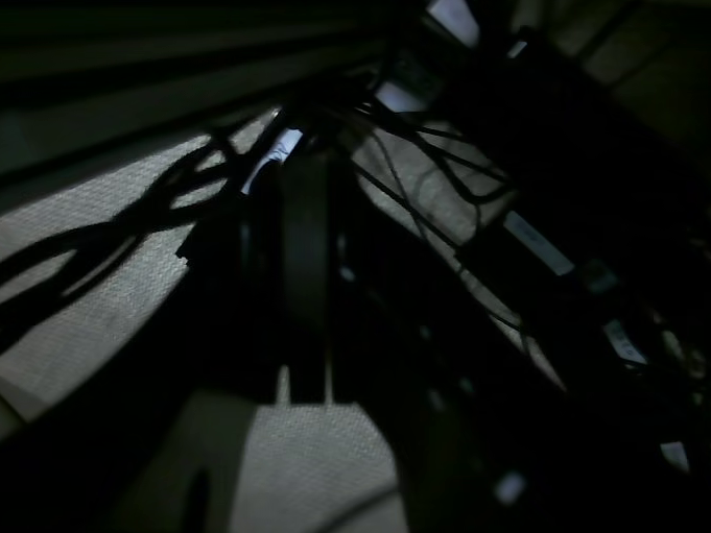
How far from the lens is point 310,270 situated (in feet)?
0.305

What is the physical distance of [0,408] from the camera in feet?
3.175

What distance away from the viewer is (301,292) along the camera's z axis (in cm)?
9.4

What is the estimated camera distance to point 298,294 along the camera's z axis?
0.309ft

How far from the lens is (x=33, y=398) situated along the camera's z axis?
3.076ft
